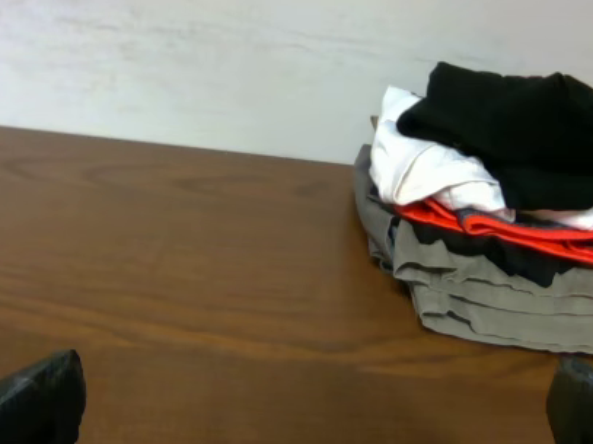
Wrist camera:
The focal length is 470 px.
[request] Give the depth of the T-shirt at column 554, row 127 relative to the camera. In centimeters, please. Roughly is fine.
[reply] The camera sees the T-shirt at column 554, row 127 at a depth of 32cm.
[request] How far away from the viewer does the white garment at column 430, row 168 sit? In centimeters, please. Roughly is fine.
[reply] From the lens, the white garment at column 430, row 168 is about 36cm away.
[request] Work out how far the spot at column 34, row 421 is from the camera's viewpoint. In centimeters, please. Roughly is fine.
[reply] From where the picture was taken, the spot at column 34, row 421 is about 8cm away.
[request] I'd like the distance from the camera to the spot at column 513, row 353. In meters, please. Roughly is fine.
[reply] The z-distance from the camera to the spot at column 513, row 353 is 0.35m.
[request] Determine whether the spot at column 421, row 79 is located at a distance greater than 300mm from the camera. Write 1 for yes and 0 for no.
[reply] 1
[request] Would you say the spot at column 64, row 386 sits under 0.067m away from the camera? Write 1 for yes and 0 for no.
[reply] 0
